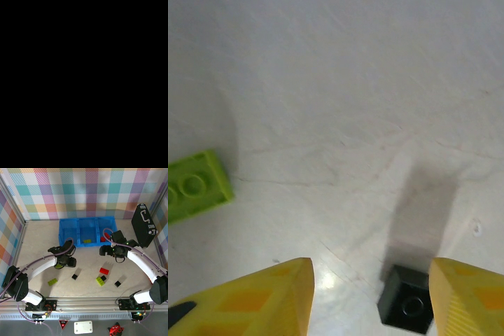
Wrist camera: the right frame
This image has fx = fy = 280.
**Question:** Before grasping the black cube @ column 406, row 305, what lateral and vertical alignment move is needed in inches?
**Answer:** right by 0.9 / down by 3.0

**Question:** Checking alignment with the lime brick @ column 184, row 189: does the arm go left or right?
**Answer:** left

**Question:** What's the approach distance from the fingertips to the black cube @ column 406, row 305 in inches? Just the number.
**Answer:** 1.8

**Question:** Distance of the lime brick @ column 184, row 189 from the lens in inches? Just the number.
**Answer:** 5.9

